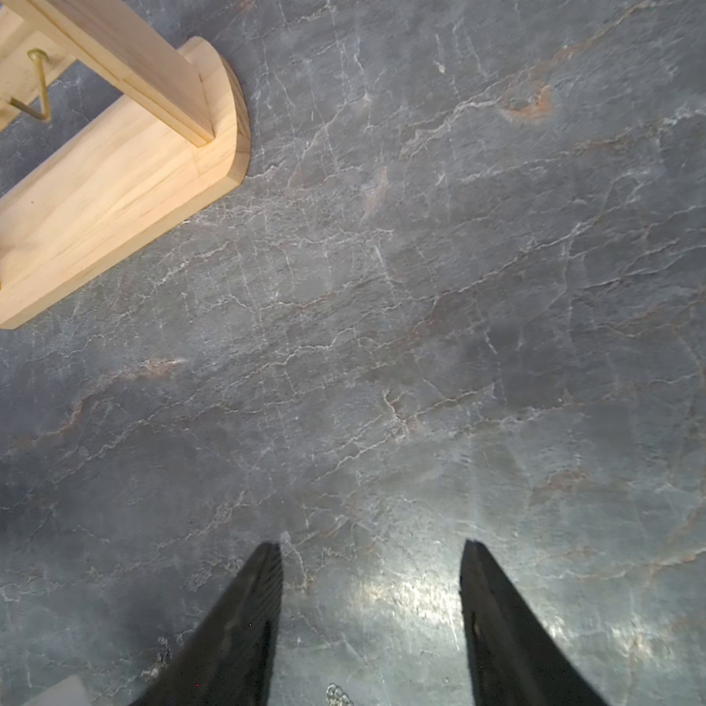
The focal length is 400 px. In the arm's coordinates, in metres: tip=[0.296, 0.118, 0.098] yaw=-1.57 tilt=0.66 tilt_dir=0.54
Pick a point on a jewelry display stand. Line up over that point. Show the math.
Jewelry display stand: pixel (103, 185)
Spot straight below the gripper: (441, 482)
Error right in the image ≈ -0.212 m
Error up in the image ≈ 0.158 m
Image right, in the arm's axes = (cos(yaw), sin(yaw)) = (cos(-1.57), sin(-1.57)) = (0.001, -1.000)
Image up, in the arm's axes = (-sin(yaw), cos(yaw)) = (1.000, 0.001)
Move = error right × image right + error up × image up = -0.212 × (0.001, -1.000) + 0.158 × (1.000, 0.001) = (0.158, 0.212) m
Target = tip + move = (0.296, 0.118) + (0.158, 0.212) = (0.454, 0.330) m
Length of the move = √(0.158² + 0.212²) = 0.264 m
Already lined up (within 0.02 m)? 0.264 ≥ 0.02, so no
